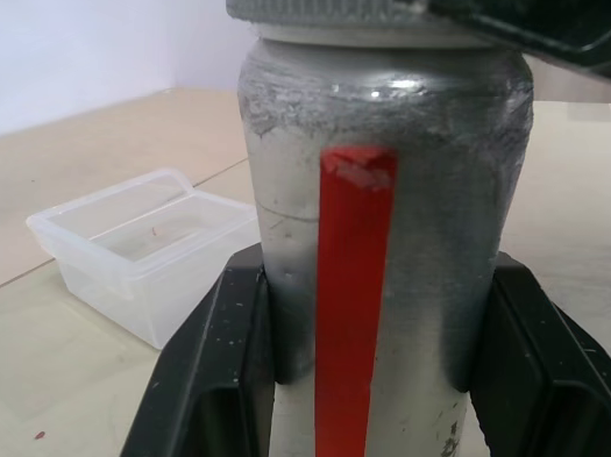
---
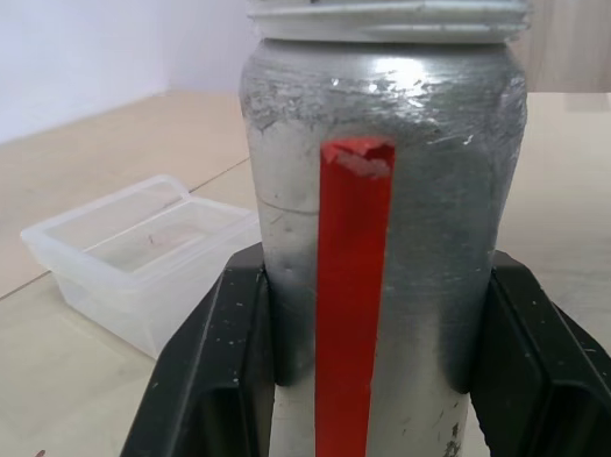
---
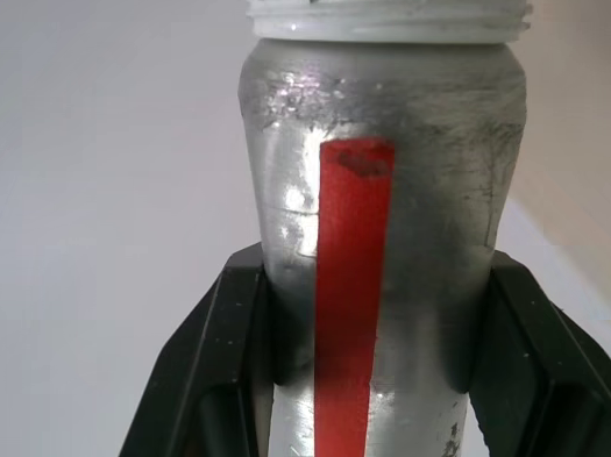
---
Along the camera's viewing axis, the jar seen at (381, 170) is 2.4 inches out.
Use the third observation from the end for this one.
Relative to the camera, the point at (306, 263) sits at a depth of 2.7 inches.
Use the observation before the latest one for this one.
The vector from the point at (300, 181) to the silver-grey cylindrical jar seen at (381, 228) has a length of 0.5 inches.
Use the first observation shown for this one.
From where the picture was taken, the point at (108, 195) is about 11.1 inches away.
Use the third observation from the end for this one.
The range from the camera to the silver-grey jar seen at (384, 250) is 2.4 inches.
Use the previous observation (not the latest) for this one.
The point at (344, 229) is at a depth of 2.5 inches.
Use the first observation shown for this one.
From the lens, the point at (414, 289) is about 2.6 inches away.
